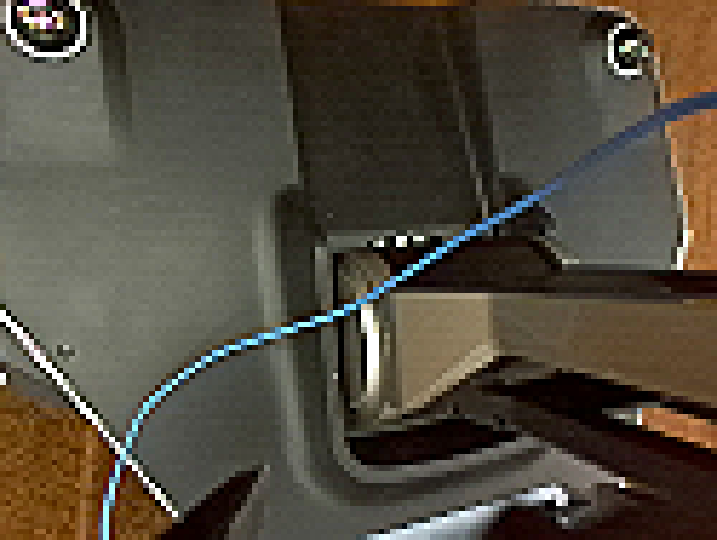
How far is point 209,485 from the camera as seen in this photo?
1.182 ft

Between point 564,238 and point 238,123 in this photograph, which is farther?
point 564,238

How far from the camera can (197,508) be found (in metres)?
0.107

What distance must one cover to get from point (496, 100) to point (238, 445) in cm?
37.8

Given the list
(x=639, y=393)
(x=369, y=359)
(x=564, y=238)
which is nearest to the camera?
(x=639, y=393)

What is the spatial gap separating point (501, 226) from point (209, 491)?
319 mm

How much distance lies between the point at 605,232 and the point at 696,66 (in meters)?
0.705

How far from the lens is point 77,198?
1.194ft

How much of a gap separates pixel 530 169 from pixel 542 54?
0.121m

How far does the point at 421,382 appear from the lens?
30.0 centimetres

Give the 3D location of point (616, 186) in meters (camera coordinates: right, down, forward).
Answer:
(0.262, -0.085, 0.537)

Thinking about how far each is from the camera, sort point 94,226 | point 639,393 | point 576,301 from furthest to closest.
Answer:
point 94,226
point 639,393
point 576,301

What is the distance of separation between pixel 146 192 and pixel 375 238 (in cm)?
19.1

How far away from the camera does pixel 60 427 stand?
0.614 meters

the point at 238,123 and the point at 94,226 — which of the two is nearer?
the point at 94,226

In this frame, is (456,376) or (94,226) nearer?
(456,376)

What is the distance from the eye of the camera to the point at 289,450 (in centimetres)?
37.6

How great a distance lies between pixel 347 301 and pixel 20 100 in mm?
269

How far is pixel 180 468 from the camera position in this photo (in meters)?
0.357

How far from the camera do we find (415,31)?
521mm

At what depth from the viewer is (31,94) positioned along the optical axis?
360 millimetres

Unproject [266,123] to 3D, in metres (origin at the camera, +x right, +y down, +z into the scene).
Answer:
(-0.073, -0.116, 0.411)

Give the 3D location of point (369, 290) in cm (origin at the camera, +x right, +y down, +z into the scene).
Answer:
(0.7, 1.3, 33.6)
